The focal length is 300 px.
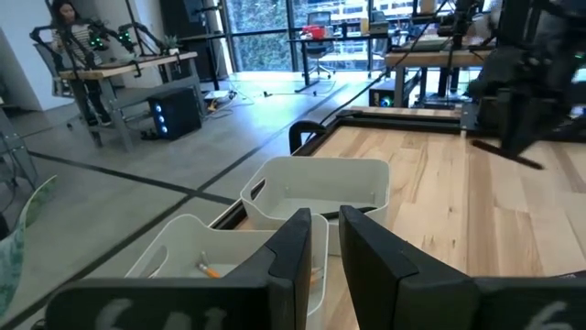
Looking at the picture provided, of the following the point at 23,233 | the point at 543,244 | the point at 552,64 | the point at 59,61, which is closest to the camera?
the point at 23,233

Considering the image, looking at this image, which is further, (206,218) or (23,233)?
(206,218)

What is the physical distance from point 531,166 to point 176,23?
15.685 feet

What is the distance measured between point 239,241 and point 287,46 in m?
5.297

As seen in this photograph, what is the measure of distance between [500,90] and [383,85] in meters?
2.738

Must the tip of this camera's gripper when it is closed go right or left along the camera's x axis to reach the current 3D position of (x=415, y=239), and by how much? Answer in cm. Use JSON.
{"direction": "right", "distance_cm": 15.6}

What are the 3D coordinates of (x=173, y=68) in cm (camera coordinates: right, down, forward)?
(-151.0, -122.6, 363.7)

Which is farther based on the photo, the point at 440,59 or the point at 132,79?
the point at 132,79

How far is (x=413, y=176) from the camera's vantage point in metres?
0.564

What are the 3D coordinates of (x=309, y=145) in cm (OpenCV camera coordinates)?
(3.2, -5.5, 72.6)

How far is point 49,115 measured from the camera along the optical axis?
4.740 meters

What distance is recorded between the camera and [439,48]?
196.5cm

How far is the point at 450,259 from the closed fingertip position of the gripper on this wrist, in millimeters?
336

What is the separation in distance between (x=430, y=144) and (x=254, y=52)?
17.241 feet

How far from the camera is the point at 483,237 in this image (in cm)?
40.0

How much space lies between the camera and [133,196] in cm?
233.6

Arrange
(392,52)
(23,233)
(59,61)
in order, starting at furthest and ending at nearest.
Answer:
(59,61)
(392,52)
(23,233)

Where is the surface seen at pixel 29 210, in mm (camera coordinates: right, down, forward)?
(-161, 26, 177)

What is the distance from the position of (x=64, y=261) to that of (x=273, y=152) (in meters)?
1.780

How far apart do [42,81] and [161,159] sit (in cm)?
315.1

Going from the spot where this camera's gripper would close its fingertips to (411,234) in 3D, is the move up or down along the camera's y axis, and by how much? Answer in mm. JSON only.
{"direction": "down", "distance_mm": 75}

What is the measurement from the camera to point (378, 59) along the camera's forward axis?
486.1 cm

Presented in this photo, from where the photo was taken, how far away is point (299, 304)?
64 millimetres

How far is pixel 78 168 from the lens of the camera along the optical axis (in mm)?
2947

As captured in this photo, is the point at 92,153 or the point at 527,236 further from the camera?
the point at 92,153

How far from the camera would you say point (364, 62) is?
4995mm

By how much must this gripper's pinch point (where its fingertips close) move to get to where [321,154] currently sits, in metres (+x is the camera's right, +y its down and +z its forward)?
(0.050, -0.050, 0.587)
